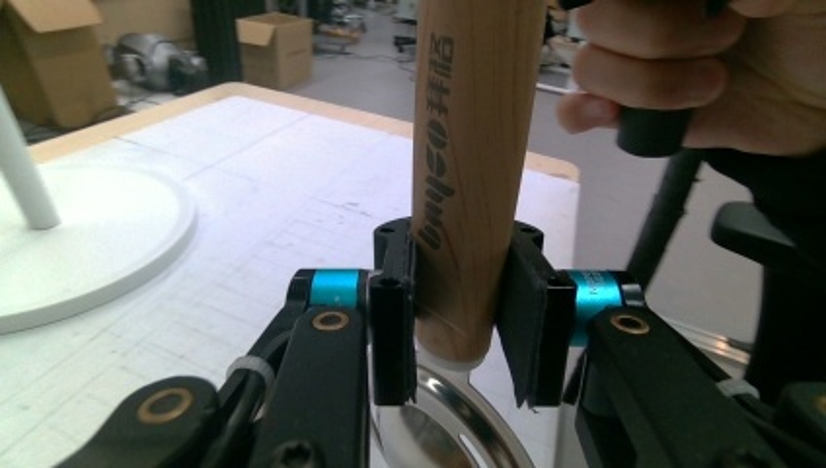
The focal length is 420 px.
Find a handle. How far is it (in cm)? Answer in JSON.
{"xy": [480, 34], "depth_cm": 7.1}
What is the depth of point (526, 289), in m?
0.082
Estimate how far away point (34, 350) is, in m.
0.244
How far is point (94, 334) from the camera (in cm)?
25.8
